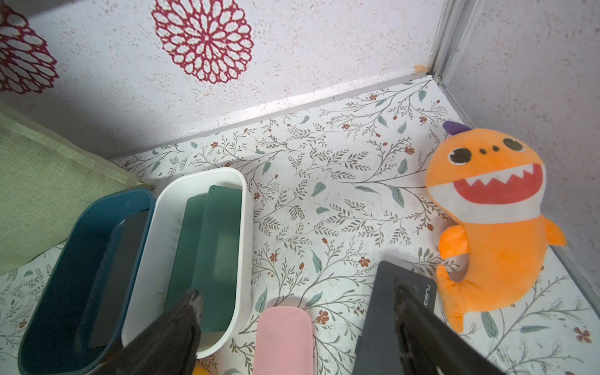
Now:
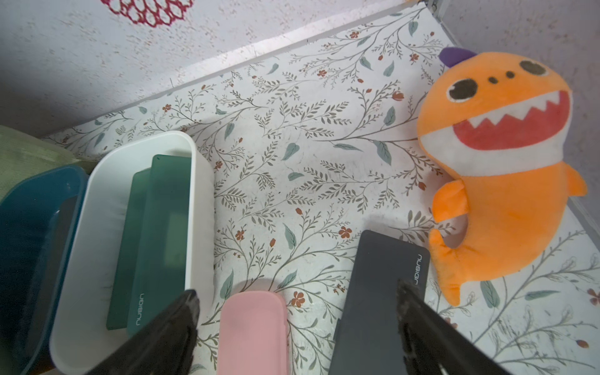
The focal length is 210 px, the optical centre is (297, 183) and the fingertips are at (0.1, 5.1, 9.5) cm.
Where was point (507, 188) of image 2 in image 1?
[498, 234]
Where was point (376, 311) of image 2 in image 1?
[391, 331]
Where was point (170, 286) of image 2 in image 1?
[217, 296]
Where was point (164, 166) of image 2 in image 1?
[217, 195]
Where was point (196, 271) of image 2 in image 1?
[243, 286]
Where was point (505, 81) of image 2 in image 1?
[491, 153]
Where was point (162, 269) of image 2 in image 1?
[212, 281]
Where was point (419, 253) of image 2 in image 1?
[428, 284]
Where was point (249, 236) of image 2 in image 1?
[282, 259]
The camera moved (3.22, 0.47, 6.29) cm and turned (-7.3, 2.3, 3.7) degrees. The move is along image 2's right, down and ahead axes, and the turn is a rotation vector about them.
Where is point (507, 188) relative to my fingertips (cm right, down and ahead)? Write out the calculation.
Match in image 1: (498, 234)
Lens distortion: small
With the camera's turn undone = (498, 234) rotated by (7.3, -2.3, -3.7) degrees = (481, 193)
Disparity in x = 481 - 507 = -26 px
Pixels from centre = 481 - 297 = 184 px
Depth = (focal length × move right - pixels from centre × move ahead) / disparity = (210 × 3.22 - 184 × 6.29) / (-26) = (676.2 - 1157.36) / (-26) = -481.16 / (-26) = 18.5 cm
Right of the camera = (x - centre x) × depth / focal length = (507 - 297) × 18.5 / 210 = 18.5 cm
Down from the camera = (y - centre y) × depth / focal length = (188 - 183) × 18.5 / 210 = 0.4 cm
Offset = (right, down, depth) - fingertips = (18.5, 0.4, 18.5) - (0.1, 5.1, 9.5) = (18.4, -4.7, 9.0) cm
Between the fingers? no
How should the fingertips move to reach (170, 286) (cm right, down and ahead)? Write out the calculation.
Match in image 1: (217, 296)
Lens distortion: small
With the camera's turn undone = (217, 296) rotated by (7.3, -2.3, -3.7) degrees = (219, 270)
Disparity in x = 219 - 170 = 49 px
Pixels from centre = 219 - 297 = -78 px
Depth = (focal length × move right - pixels from centre × move ahead) / disparity = (210 × 3.22 - (-78) × 6.29) / 49 = (676.2 - (-490.62)) / 49 = 1166.82 / 49 = 23.8 cm
Right of the camera ≈ -14.4 cm
Down from the camera ≈ 11.0 cm
Offset = (right, down, depth) - fingertips = (-14.4, 11.0, 23.8) - (0.1, 5.1, 9.5) = (-14.5, 5.9, 14.3) cm
Between the fingers? no
